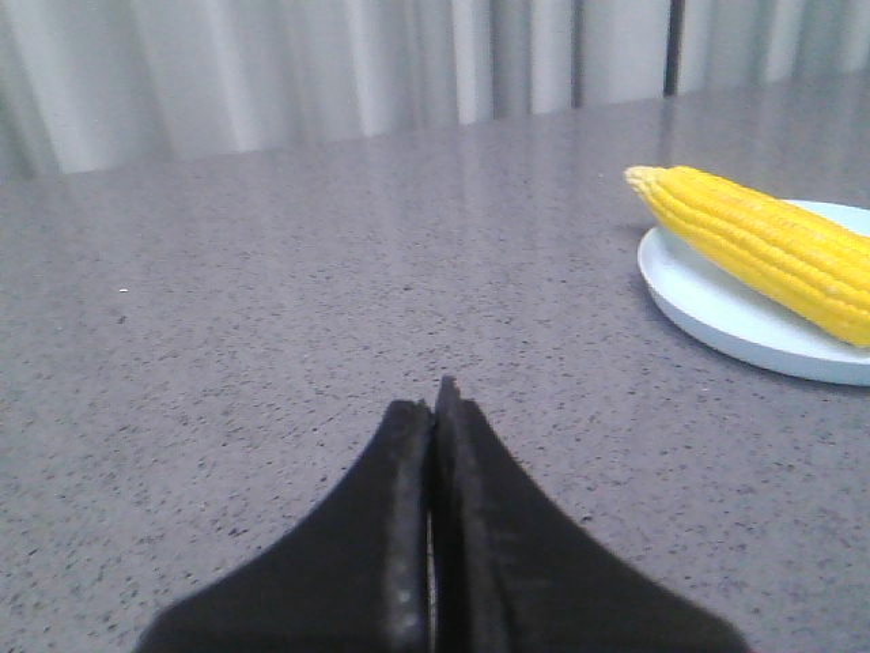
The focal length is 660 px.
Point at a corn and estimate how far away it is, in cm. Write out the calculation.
Position in the image: (805, 261)
Opposite edges: (736, 277), (781, 201)
Span in pixels = √((781 - 736)² + (277 - 201)²) = 88 px
Actual span ≈ 4.5 cm
Distance from the camera = focal length × actual span / span in pixels = 660 × 4.5 / 88 = 33.8 cm
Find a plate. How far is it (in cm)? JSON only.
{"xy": [721, 312], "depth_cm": 36.5}
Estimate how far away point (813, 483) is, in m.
0.263
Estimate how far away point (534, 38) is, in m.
0.721
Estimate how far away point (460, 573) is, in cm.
8.1
